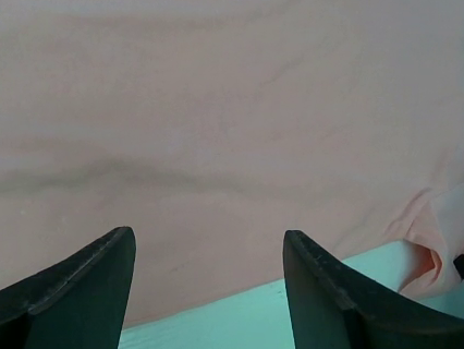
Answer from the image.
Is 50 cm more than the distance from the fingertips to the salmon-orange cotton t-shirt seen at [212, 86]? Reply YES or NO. YES
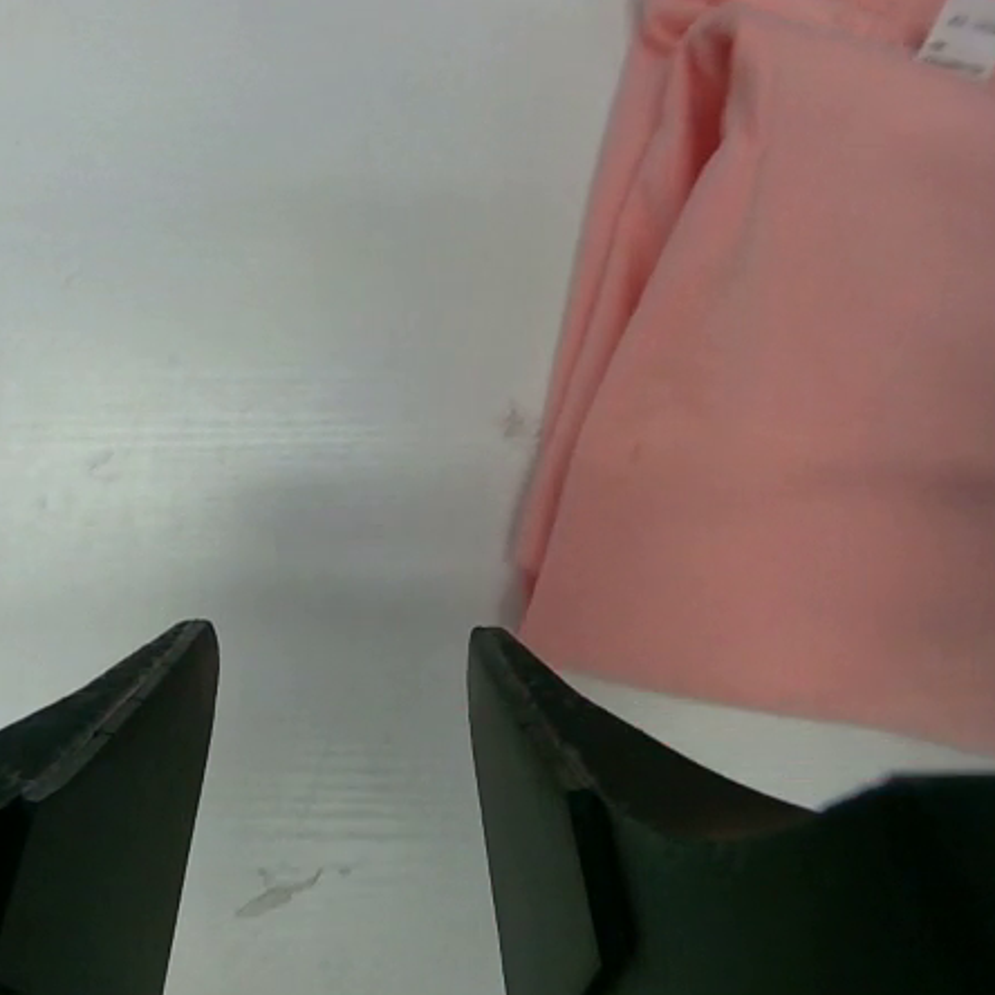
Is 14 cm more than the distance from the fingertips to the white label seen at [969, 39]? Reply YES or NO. NO
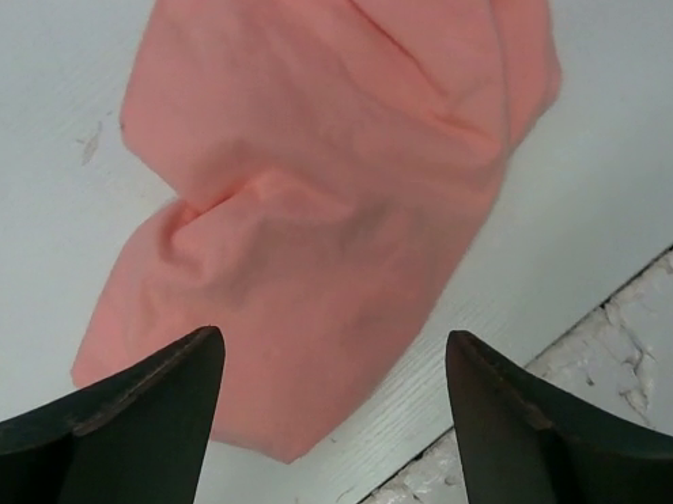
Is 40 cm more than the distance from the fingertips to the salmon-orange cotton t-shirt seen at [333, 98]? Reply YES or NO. YES
